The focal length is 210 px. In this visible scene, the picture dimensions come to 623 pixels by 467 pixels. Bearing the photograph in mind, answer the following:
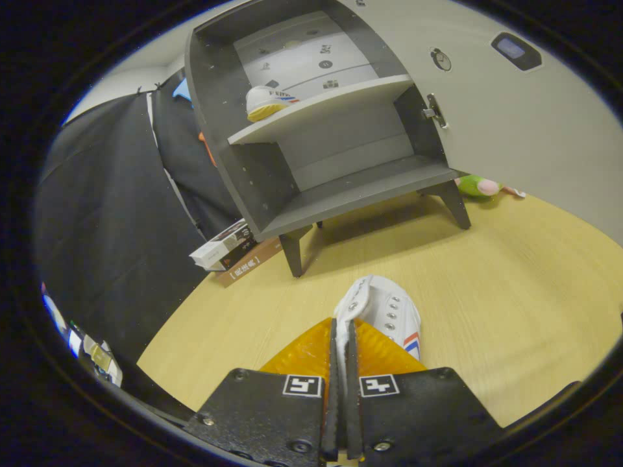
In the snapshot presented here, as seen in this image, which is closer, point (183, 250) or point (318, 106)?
point (318, 106)

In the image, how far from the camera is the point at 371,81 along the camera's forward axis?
241 mm

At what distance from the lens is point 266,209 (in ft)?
1.256

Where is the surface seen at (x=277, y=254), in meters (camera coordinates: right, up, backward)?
(-0.091, -0.064, -0.549)

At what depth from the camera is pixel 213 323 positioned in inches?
14.73

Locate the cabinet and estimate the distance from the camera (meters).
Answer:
(261, 188), 0.390 meters

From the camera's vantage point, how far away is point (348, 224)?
1.689 feet

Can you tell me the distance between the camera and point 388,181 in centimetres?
30.8

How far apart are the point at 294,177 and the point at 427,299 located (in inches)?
18.91

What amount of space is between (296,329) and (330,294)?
8.3 cm

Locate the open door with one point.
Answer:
(521, 130)

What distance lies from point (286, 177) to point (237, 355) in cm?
46.5

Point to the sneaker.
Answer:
[381,311]

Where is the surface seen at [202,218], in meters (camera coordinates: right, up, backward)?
(-0.571, 0.090, -0.975)

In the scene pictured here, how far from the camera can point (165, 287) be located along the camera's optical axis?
2.600ft

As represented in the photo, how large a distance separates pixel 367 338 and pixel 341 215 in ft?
1.615

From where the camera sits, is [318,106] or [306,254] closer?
[318,106]

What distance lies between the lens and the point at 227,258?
0.526 m

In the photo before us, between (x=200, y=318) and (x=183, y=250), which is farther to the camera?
(x=183, y=250)

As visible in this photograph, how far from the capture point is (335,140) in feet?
1.613
